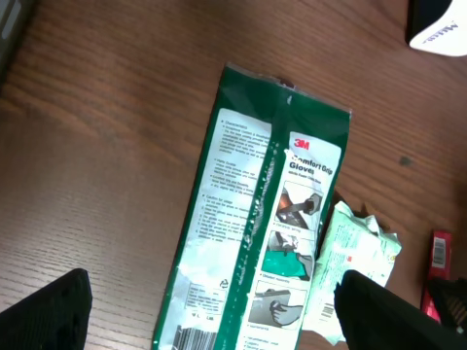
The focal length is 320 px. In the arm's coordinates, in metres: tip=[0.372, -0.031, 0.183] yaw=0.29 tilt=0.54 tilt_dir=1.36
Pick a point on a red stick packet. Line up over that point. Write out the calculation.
Red stick packet: at (439, 270)
Going straight down, the gripper lands at: (149, 216)
Error right in the picture: about 0.320 m
Error up in the picture: about -0.067 m
Picture right, in the arm's axes = (cos(yaw), sin(yaw)) = (cos(0.29), sin(0.29)) = (0.958, 0.286)
Picture up, in the arm's axes = (-sin(yaw), cos(yaw)) = (-0.286, 0.958)
Move = error right * picture right + error up * picture up = 0.320 * (0.958, 0.286) + (-0.067) * (-0.286, 0.958) = (0.326, 0.027) m
New position = tip + move = (0.372, -0.031) + (0.326, 0.027) = (0.698, -0.004) m
Distance to move = sqrt(0.326^2 + 0.027^2) = 0.327 m
Already lined up (within 0.02 m)? 0.327 >= 0.02, so no
